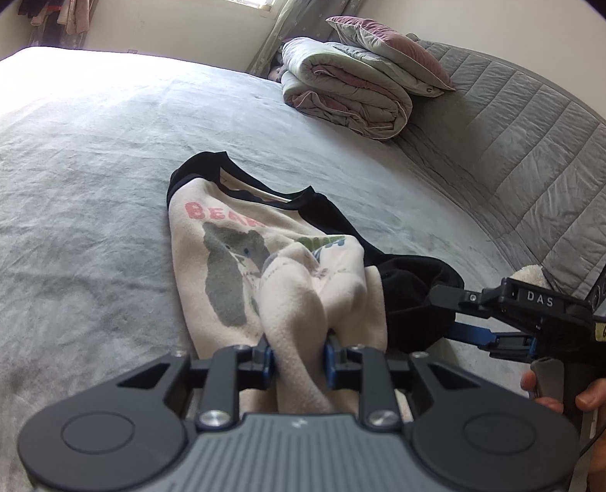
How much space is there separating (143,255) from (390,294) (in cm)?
23.4

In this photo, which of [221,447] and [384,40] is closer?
[221,447]

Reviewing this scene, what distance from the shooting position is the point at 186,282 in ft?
0.700

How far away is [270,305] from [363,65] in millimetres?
1070

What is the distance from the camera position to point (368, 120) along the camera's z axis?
1.043 meters

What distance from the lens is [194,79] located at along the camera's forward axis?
82.1 cm

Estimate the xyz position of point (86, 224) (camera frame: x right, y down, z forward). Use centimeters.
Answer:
(-21.9, -2.6, 23.1)

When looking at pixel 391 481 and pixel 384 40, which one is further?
pixel 384 40

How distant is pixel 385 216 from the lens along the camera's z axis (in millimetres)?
538

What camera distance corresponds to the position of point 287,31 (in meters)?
1.792

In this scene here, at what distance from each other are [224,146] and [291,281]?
0.423 meters

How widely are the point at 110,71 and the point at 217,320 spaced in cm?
96.5

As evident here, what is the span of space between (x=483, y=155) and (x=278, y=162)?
2.522ft

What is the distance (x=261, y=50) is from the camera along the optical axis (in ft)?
6.212

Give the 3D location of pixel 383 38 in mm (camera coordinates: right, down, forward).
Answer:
(298, -778, 836)

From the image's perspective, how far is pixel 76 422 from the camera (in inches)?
1.65

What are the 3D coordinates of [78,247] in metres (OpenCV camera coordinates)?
(-0.209, -0.002, 0.208)

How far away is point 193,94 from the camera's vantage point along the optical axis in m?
0.681

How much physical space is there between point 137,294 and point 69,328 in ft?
0.223

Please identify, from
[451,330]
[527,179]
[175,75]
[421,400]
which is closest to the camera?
[421,400]

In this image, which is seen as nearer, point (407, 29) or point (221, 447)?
point (221, 447)

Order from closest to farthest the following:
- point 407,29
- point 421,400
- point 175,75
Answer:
point 421,400, point 175,75, point 407,29

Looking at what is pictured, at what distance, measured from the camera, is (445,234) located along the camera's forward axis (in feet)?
2.022
